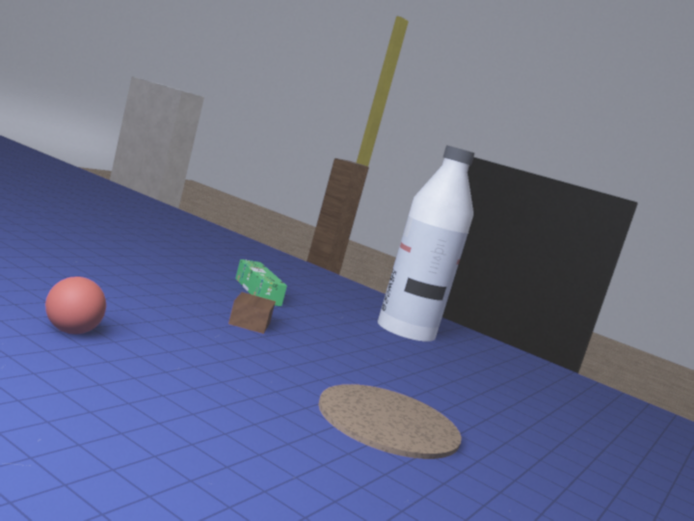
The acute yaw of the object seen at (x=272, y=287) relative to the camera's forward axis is 29°.
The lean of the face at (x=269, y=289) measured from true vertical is 0°.
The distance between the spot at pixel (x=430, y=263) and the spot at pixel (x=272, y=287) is 15.9 cm.
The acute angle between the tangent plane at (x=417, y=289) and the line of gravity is 0°.
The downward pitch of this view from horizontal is 10°.
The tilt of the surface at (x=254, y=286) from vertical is 0°.
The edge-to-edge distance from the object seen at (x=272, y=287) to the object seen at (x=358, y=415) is 19.0 cm.
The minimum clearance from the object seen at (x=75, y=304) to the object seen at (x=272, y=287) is 20.7 cm.
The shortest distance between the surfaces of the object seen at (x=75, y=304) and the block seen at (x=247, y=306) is 12.6 cm.
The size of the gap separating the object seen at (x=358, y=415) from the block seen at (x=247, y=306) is 10.8 cm.
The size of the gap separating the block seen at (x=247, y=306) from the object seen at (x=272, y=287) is 5.4 cm.
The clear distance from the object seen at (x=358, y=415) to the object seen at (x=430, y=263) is 18.0 cm.
